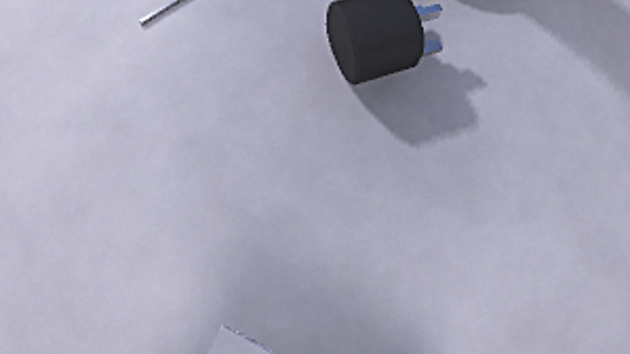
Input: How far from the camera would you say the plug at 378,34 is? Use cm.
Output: 26.5 cm.
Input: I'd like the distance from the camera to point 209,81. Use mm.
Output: 297 mm.
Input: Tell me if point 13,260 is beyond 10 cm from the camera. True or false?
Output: True.
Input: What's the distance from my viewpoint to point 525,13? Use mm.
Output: 321 mm.
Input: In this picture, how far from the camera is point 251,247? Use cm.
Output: 27.3 cm.
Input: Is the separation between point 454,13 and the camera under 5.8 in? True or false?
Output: False.
